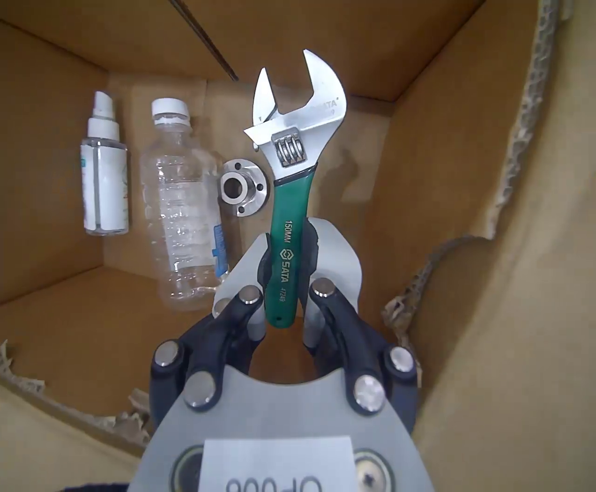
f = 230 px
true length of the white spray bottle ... 5.6 inches
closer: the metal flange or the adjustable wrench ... The adjustable wrench
